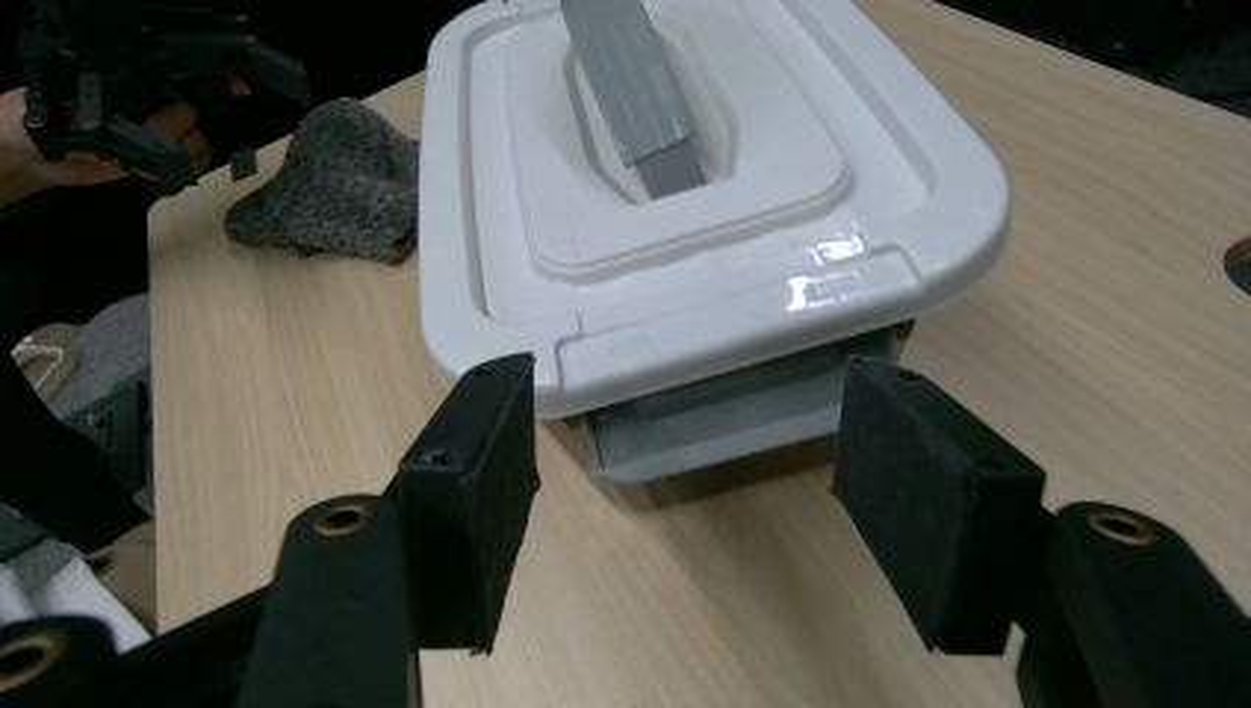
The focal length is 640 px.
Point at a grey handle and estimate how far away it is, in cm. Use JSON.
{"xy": [635, 89], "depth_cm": 21.5}
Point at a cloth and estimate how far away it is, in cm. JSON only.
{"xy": [326, 184], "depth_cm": 42.1}
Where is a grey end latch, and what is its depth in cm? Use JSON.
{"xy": [739, 423], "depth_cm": 17.5}
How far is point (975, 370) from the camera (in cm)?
28.5
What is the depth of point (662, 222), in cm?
19.0
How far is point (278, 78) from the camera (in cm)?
39.4
